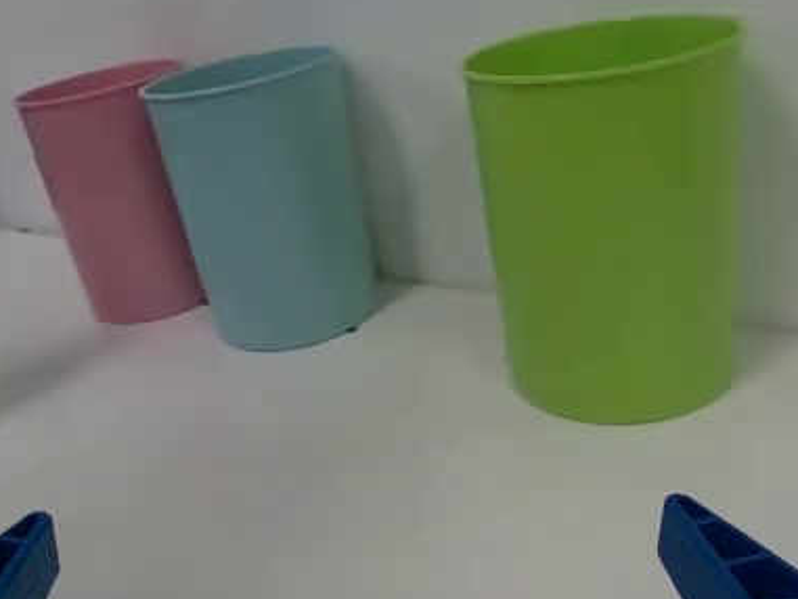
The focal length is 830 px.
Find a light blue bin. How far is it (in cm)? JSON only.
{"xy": [267, 179], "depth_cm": 60.7}
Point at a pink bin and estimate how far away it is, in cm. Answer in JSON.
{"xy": [101, 166], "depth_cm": 70.6}
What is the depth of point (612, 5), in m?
0.517
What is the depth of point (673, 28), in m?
0.487
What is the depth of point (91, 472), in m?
0.570
